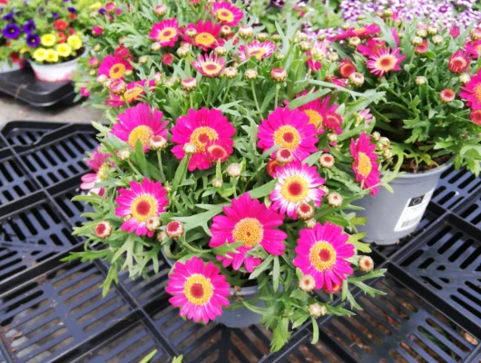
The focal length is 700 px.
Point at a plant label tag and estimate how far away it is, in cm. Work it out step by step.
Position in the image: (413, 211)
Endpoints: (397, 231), (433, 189)
Size in pixels = √((433 - 397)² + (231 - 189)²) = 55 px
Real size ≈ 6.4 cm
Depth = focal length × real size / size in pixels = 700 × 6.4 / 55 = 81.5 cm
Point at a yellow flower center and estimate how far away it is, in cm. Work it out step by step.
Position in the image: (249, 231)
Endpoints: (232, 232), (263, 231)
Size in pixels = √((263 - 232)² + (232 - 231)²) = 31 px
Real size ≈ 2.7 cm
Depth = focal length × real size / size in pixels = 700 × 2.7 / 31 = 61.0 cm
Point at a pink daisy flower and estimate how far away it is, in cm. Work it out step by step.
Position in the image: (248, 231)
Endpoints: (209, 242), (281, 223)
Size in pixels = √((281 - 209)² + (242 - 223)²) = 74 px
Real size ≈ 6.6 cm
Depth = focal length × real size / size in pixels = 700 × 6.6 / 74 = 62.4 cm
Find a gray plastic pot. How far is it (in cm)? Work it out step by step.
Position in the image: (240, 312)
Endpoints: (161, 250), (260, 319)
Size in pixels = √((260 - 161)² + (319 - 250)²) = 121 px
Real size ≈ 12.5 cm
Depth = focal length × real size / size in pixels = 700 × 12.5 / 121 = 72.3 cm
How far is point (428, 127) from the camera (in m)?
0.73
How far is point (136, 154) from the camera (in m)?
0.62
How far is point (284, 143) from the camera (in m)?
0.62
